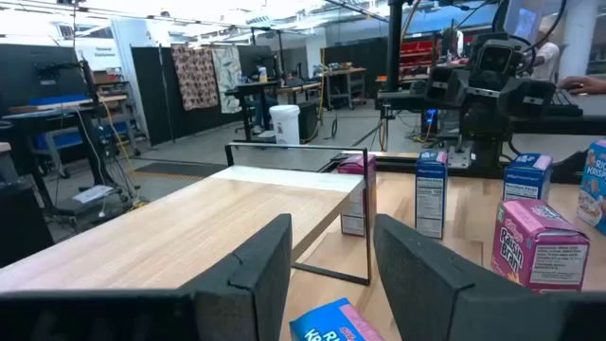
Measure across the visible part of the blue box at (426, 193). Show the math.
Real size ≈ 4.1 cm
Opposite edges: (416, 193), (445, 194)
Apparent size = sqrt((445 - 416)^2 + (194 - 193)^2) = 29 px
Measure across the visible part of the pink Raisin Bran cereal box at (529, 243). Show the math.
Real size ≈ 8.1 cm
Opposite edges: (494, 238), (587, 253)
Apparent size = sqrt((587 - 494)^2 + (253 - 238)^2) = 94 px
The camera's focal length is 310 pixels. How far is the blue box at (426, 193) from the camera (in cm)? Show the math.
Distance from the camera = focal length * real size / apparent size = 310 * 4.1 / 29 = 43.8 cm
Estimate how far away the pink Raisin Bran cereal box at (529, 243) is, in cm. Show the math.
Distance from the camera = focal length * real size / apparent size = 310 * 8.1 / 94 = 26.7 cm
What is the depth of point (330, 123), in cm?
534.5
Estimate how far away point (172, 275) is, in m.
0.206
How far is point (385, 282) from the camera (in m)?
0.093
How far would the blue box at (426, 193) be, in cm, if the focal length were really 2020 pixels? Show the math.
Distance from the camera = focal length * real size / apparent size = 2020 * 4.1 / 29 = 285.6 cm
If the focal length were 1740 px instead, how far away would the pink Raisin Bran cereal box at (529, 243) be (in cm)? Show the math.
Distance from the camera = focal length * real size / apparent size = 1740 * 8.1 / 94 = 149.9 cm
